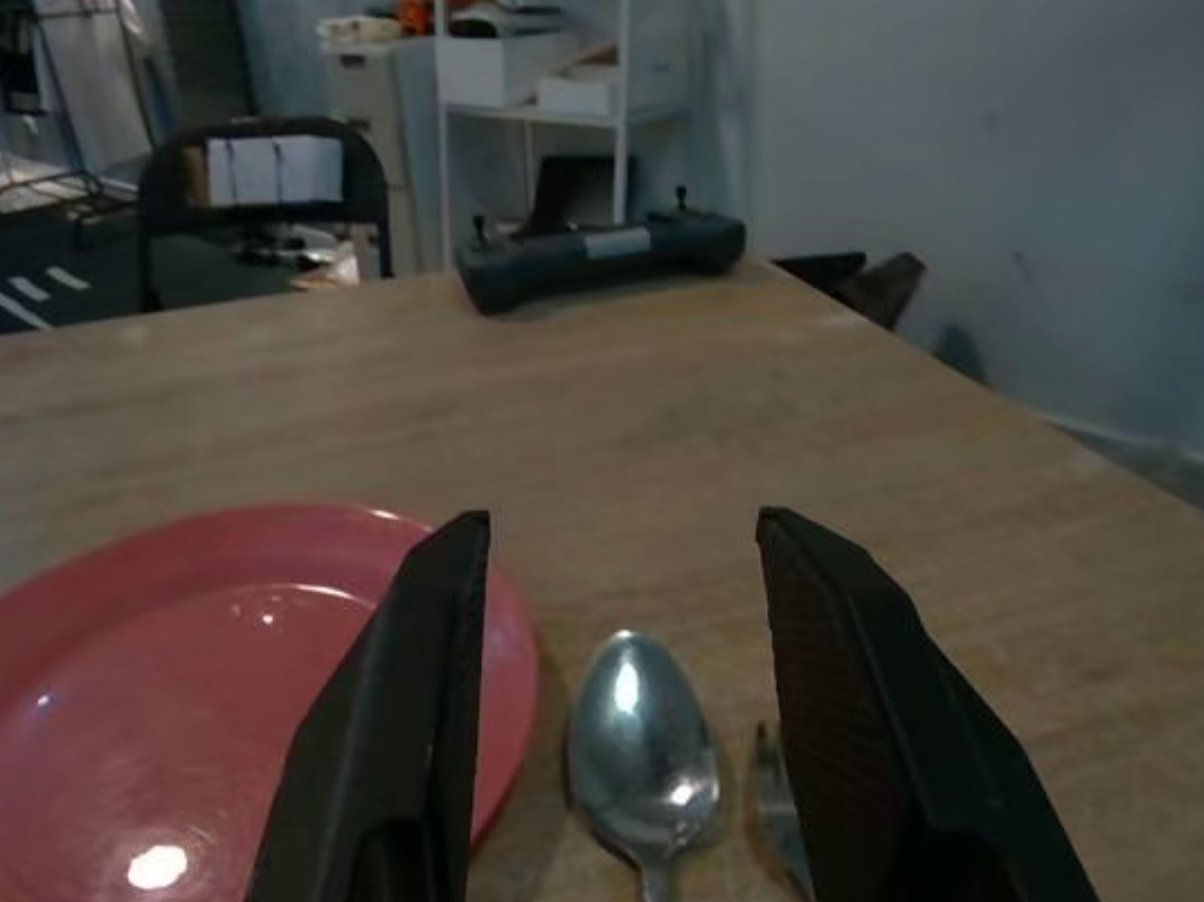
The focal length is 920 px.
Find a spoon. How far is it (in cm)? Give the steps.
Pixel: (642, 756)
Edge pixels: (589, 827), (719, 766)
Size in pixels = √((719 − 589)² + (827 − 766)²) = 144 px
True size ≈ 3.8 cm
Distance = focal length × true size / size in pixels = 920 × 3.8 / 144 = 24.3 cm
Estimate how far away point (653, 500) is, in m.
0.39
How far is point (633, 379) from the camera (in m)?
0.51
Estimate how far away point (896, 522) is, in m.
0.37
